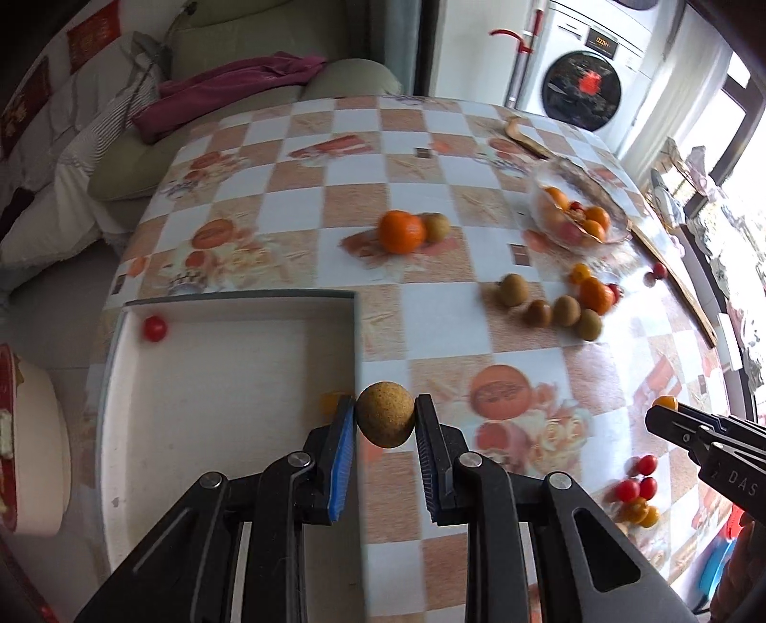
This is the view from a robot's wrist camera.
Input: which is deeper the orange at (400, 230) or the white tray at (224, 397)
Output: orange
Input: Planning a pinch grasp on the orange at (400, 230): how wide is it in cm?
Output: 3.8
